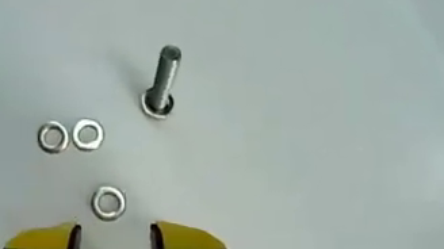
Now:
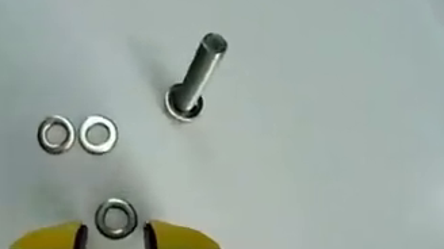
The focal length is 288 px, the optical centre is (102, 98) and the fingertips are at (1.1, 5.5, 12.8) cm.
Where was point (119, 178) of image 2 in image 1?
[108, 171]
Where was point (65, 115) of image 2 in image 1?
[59, 120]
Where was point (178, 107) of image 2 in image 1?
[152, 107]
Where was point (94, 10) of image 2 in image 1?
[76, 29]
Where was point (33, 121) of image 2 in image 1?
[31, 127]
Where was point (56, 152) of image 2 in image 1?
[53, 151]
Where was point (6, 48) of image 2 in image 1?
[1, 66]
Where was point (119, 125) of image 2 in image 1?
[105, 125]
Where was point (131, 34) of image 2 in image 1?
[110, 47]
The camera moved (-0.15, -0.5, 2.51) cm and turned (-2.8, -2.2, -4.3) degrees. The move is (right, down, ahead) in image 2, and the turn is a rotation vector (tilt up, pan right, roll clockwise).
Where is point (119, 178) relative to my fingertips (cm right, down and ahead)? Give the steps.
Same point in image 1: (108, 171)
Lens distortion: small
With the camera's turn undone = (108, 171) rotated by (2.8, 2.2, 4.3) degrees = (114, 157)
Parallax in y = 157 - 178 = -21 px
Pixels from centre = 157 - 98 = 59 px
Depth = (focal length * move down - pixels from centre * move ahead) / parallax = (288 * (-0.5) - 59 * 2.51) / (-21) = (-144 - 148.09) / (-21) = -292.09 / (-21) = 13.9 cm
Right of the camera = (x - centre x) * depth / focal length = (119 - 102) * 13.9 / 288 = 0.8 cm
Down from the camera = (y - centre y) * depth / focal length = (178 - 98) * 13.9 / 288 = 3.9 cm
From the fingertips = (right, down, depth) - fingertips = (0.8, 3.9, 13.9) - (1.1, 5.5, 12.8) = (-0.3, -1.6, 1.1) cm
Would closing now pinch that exact spot? maybe
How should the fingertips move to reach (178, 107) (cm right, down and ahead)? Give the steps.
Same point in image 1: (152, 107)
Lens distortion: small
With the camera's turn undone = (152, 107) rotated by (2.8, 2.2, 4.3) degrees = (163, 97)
Parallax in x = 163 - 178 = -15 px
Pixels from centre = 163 - 102 = 61 px
Depth = (focal length * move right - pixels from centre * move ahead) / parallax = (288 * (-0.15) - 61 * 2.51) / (-15) = (-43.2 - 153.11) / (-15) = -196.31 / (-15) = 13.1 cm
Right of the camera = (x - centre x) * depth / focal length = (178 - 102) * 13.1 / 288 = 3.5 cm
Down from the camera = (y - centre y) * depth / focal length = (107 - 98) * 13.1 / 288 = 0.4 cm
From the fingertips = (right, down, depth) - fingertips = (3.5, 0.4, 13.1) - (1.1, 5.5, 12.8) = (2.4, -5.1, 0.3) cm
Would closing now pinch that exact spot? no
